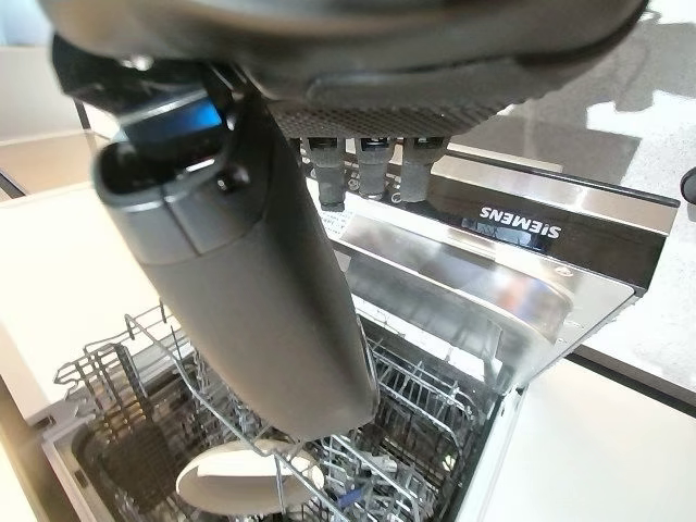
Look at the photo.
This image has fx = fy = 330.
Question: What's the camera's distance to pixel column 148, row 389? Use mm.
Answer: 547 millimeters.

Question: What's the camera's distance to pixel column 390, row 110? Use mm.
Answer: 71 millimeters.

Question: What's the camera's distance to pixel column 572, row 107? Use mm.
Answer: 569 millimeters.

Question: What's the camera's distance to pixel column 258, row 463? Use mm.
Answer: 464 millimeters.

